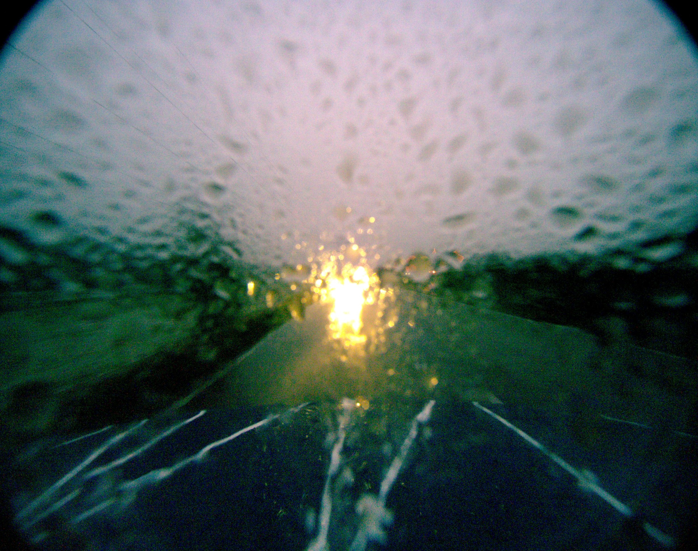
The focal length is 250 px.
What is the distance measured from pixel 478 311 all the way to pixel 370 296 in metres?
7.46

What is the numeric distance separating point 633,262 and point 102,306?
200ft

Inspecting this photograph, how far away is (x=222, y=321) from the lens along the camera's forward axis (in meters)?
11.3

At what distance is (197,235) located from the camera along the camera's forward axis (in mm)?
11607

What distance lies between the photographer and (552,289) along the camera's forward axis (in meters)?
20.4

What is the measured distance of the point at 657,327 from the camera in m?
8.04

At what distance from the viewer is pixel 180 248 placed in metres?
9.82

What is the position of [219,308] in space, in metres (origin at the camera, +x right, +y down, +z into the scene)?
(-6.01, 1.40, 11.24)

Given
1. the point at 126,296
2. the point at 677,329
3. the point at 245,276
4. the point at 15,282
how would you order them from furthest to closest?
the point at 15,282, the point at 126,296, the point at 245,276, the point at 677,329

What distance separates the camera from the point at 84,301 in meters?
46.6

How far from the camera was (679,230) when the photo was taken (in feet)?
28.4

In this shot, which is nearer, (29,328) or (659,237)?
(659,237)

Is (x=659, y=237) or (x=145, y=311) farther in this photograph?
(x=145, y=311)

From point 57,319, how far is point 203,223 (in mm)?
33806

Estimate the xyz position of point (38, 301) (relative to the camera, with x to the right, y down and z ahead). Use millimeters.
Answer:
(-57537, 4345, 45142)

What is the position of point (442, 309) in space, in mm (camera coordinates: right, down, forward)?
(4353, 1487, 11533)

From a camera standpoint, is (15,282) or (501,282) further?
(15,282)

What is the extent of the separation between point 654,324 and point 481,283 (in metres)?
23.6

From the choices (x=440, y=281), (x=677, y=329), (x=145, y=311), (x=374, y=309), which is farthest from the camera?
(x=440, y=281)

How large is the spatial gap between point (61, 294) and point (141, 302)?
37.8 meters

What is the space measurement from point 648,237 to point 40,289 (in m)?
130

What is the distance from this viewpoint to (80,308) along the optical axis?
38.7 metres

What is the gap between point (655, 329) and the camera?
28.4 feet
